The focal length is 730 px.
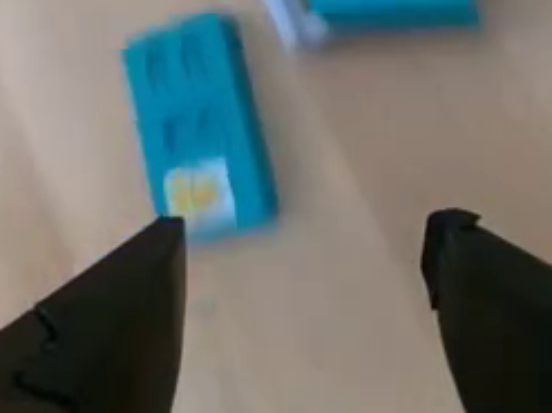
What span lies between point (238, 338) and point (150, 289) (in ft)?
0.406

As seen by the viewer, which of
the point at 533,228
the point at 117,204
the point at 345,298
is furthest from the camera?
the point at 117,204

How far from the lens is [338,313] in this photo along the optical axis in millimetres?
189

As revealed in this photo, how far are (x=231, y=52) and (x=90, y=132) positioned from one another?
0.058 metres

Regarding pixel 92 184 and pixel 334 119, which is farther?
pixel 92 184

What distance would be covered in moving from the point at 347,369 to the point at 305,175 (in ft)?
0.164

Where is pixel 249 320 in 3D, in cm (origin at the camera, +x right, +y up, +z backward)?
(-0.7, -3.0, -20.0)

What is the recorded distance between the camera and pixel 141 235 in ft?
0.322

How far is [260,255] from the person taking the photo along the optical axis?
19.7 centimetres

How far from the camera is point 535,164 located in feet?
0.541

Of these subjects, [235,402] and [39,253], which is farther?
[39,253]

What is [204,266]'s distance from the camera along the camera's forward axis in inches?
8.05

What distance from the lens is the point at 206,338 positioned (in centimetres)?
20.6

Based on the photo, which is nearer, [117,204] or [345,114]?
[345,114]

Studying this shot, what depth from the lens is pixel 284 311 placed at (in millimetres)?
195

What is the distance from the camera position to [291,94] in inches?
7.40

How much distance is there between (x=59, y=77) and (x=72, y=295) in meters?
0.157

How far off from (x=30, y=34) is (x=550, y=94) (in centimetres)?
15.5

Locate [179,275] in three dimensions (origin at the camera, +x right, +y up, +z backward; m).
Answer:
(-0.012, -0.009, -0.095)

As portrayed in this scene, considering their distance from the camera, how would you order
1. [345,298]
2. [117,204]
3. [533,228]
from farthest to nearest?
[117,204] > [345,298] > [533,228]

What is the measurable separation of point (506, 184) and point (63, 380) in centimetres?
12.9

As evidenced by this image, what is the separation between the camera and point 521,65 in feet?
0.537

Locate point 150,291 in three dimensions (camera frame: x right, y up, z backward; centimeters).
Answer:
(-1.4, -0.9, -8.1)
